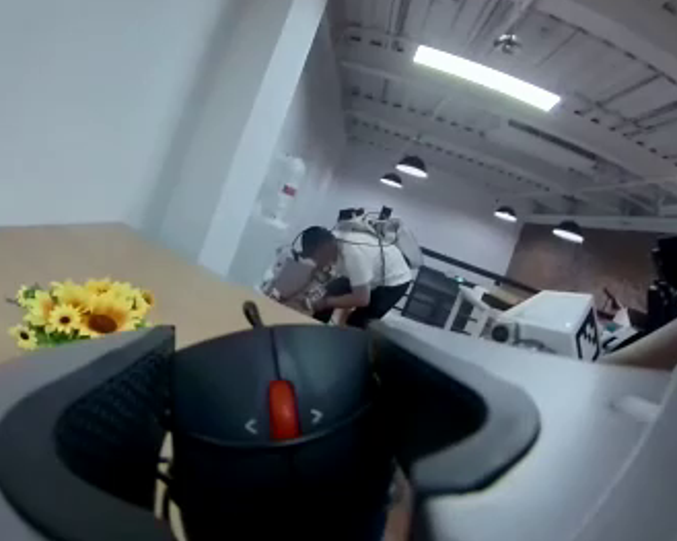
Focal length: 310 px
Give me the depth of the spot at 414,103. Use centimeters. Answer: Roughly 405.3 centimeters from the viewpoint.
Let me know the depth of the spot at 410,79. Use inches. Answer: Looks like 121.4 inches.
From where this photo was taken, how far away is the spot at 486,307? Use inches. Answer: Close to 105.3 inches.
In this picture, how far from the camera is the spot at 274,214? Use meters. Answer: Close to 2.049 meters.
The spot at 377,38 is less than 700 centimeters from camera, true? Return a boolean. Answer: true
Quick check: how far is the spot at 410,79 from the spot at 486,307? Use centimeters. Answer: About 244.5 centimeters, straight-line.
